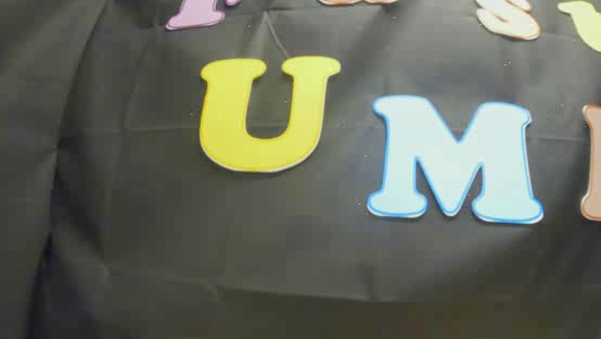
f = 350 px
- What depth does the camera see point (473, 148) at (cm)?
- 73.0 cm or so.
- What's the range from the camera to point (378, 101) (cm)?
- It's roughly 79.2 cm from the lens.
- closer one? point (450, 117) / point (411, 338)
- Point (411, 338), I think.
